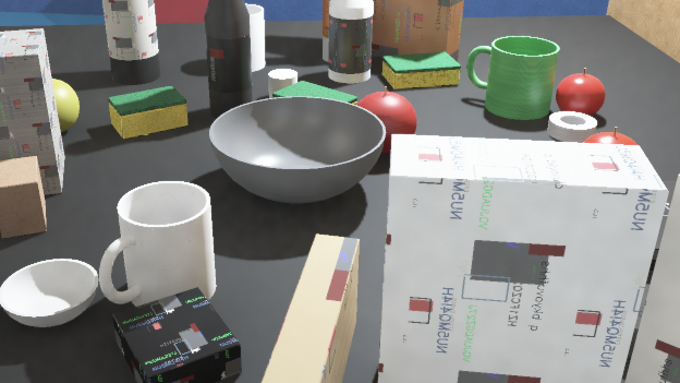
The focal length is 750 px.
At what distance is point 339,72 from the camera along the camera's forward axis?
3.749 feet

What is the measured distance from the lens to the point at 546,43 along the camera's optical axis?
3.445ft

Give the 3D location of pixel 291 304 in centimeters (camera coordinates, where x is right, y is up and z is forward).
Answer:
(-3.4, -8.0, 52.6)

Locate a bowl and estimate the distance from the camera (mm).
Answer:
(298,145), 910 mm

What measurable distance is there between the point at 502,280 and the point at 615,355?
0.302 feet

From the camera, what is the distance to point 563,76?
1.184 metres

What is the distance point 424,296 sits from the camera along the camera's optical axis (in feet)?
1.607

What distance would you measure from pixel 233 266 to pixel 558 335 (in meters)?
0.325

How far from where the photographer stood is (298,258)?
727 mm

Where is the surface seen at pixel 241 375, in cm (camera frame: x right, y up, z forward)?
(-7.7, -14.4, 58.3)

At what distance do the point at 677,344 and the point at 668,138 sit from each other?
0.561m

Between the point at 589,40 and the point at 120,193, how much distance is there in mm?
900

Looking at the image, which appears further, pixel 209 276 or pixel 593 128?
pixel 593 128

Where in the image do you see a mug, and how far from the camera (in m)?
[518, 76], 1.006 m

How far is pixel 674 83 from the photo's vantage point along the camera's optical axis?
3.819ft

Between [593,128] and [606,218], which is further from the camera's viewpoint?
[593,128]

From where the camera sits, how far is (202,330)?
22.97 inches

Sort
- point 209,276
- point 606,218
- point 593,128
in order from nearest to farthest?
1. point 606,218
2. point 209,276
3. point 593,128

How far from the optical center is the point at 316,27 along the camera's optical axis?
1.403 metres

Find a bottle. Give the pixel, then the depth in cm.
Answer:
(227,35), 95.8 cm
